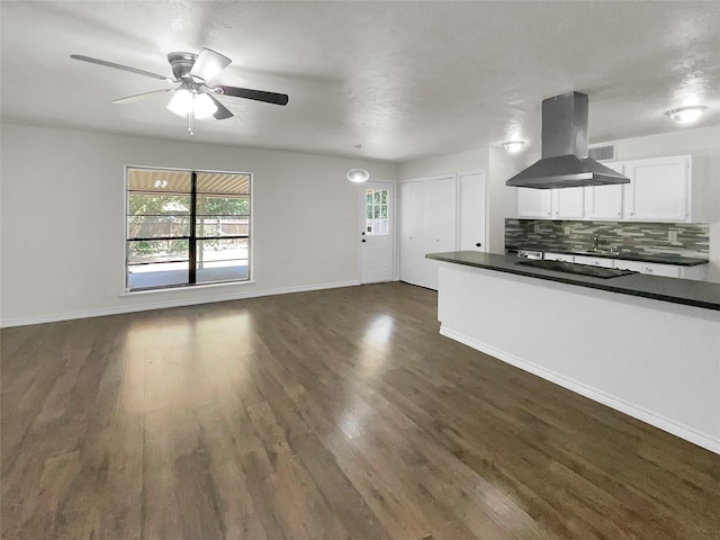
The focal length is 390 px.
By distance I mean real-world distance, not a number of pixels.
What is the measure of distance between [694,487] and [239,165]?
6.24 meters

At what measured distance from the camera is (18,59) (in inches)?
107

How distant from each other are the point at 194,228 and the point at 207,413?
3.91 m

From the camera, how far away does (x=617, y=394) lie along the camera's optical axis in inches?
110

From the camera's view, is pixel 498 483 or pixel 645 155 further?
pixel 645 155

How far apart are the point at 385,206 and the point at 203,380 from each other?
550 centimetres

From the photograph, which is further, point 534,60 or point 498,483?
point 534,60

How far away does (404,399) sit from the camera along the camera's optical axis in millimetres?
2926

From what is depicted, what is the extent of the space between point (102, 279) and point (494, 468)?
5472mm

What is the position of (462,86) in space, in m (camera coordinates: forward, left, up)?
(3.22, -0.86, 1.53)

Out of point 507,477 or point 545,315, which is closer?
point 507,477

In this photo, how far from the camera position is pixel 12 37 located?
2.40 metres

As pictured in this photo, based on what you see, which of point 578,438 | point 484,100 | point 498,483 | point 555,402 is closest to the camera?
point 498,483

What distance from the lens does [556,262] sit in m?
3.64

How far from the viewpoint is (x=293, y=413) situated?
8.93ft

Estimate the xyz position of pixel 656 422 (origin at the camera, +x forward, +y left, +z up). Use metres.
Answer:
(2.58, -1.97, -1.01)

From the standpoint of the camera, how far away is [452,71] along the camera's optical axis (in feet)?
9.53

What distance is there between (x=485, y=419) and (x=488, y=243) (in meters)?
3.90

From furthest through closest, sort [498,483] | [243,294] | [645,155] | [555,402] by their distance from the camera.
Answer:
[243,294], [645,155], [555,402], [498,483]

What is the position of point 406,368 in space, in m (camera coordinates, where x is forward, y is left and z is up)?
(3.54, -0.43, -0.90)

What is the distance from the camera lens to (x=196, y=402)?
9.44ft

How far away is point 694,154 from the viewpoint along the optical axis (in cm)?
461

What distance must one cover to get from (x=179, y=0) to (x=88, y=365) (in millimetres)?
3222
